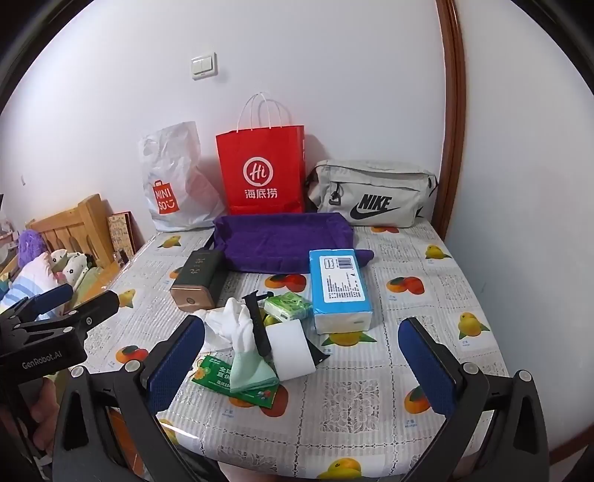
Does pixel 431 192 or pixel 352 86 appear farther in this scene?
pixel 431 192

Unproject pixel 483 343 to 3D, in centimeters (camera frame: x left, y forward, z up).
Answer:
(-32.4, 28.9, -16.3)

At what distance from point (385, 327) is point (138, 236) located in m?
1.07

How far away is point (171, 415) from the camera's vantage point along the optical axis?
0.732ft

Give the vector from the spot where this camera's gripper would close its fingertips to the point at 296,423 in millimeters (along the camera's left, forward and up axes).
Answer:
(8, 103, -182)

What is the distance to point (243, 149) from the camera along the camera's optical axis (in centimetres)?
55.8

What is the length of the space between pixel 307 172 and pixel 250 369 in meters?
0.59

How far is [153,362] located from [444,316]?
44.5cm

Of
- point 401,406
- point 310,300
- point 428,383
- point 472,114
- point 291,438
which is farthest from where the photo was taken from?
point 472,114

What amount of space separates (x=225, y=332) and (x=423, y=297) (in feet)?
1.19

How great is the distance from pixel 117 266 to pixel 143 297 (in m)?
0.62

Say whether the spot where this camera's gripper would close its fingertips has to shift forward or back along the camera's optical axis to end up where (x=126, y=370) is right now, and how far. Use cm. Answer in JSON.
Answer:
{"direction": "back", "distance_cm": 7.3}

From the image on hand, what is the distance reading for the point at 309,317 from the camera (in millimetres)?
386

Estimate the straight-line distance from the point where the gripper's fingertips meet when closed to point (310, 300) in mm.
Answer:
293

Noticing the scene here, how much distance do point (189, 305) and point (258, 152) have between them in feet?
1.37

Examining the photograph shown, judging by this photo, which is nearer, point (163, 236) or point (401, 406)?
point (401, 406)

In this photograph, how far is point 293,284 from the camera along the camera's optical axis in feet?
1.48

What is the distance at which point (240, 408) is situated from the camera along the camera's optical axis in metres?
0.25

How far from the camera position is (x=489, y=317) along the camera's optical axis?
18.09 inches

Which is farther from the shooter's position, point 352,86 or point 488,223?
point 352,86

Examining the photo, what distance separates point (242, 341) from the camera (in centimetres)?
28.3

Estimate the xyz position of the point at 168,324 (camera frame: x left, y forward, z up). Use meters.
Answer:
(0.251, 0.363, -0.136)

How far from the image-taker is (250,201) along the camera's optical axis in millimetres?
646

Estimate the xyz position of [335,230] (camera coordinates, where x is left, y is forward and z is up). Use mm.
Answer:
(-84, 566, 55)

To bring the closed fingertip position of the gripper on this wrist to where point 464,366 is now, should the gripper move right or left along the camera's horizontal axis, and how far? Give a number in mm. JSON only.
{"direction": "right", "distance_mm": 60}

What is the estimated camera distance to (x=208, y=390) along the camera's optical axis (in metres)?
0.27

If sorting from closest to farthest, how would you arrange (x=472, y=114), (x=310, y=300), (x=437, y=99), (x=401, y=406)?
1. (x=401, y=406)
2. (x=310, y=300)
3. (x=472, y=114)
4. (x=437, y=99)
